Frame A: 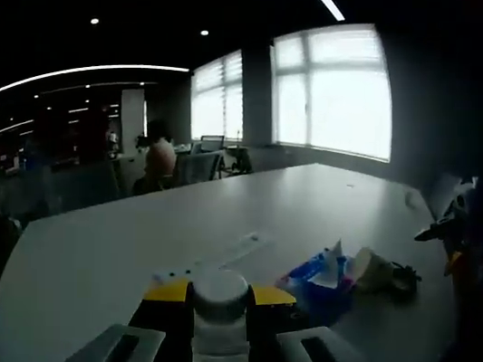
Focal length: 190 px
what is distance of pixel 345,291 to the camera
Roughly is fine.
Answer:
Around 24cm.
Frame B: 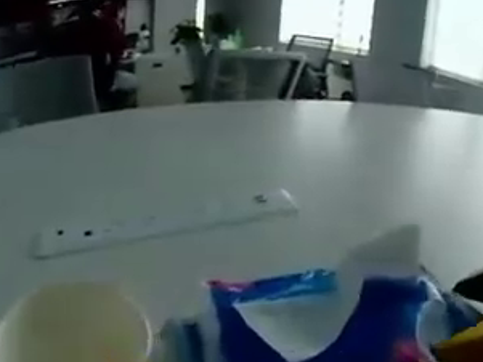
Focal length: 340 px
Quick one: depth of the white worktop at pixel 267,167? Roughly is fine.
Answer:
Around 46cm.
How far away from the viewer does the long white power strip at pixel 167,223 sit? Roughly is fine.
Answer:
Around 34cm.
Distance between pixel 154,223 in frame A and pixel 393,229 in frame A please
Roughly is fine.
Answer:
Around 74cm.
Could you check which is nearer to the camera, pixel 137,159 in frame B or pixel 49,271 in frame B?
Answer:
Pixel 49,271 in frame B.
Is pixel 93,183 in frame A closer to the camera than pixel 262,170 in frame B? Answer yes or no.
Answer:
No.
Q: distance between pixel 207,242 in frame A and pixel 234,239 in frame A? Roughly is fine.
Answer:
Around 6cm.
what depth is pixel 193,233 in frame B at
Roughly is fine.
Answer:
Around 33cm.
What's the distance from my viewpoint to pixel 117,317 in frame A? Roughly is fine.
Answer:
Around 20cm.
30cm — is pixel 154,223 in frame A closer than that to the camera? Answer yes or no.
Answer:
No.
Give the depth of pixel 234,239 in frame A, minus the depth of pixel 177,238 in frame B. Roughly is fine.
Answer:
13cm.
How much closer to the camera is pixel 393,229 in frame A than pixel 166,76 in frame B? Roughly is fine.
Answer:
241cm.
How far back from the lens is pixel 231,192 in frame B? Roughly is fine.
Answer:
Around 39cm.
